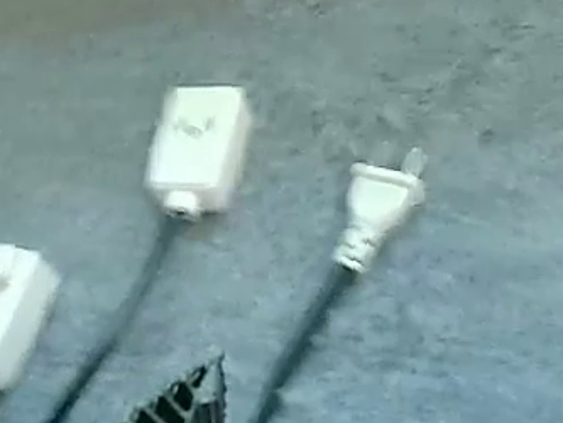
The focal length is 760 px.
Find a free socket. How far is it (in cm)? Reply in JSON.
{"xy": [195, 148], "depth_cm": 27.8}
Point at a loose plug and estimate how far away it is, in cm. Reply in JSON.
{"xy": [381, 198], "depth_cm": 25.8}
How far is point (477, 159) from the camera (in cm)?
27.0
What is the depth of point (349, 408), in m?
0.229
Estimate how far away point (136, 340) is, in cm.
25.8
